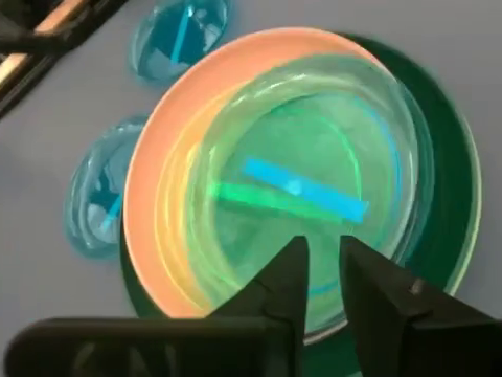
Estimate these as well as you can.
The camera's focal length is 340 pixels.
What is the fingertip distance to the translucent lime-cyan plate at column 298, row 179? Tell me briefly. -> Straight-line range from the fingertips to the translucent lime-cyan plate at column 298, row 179: 4.3 inches.
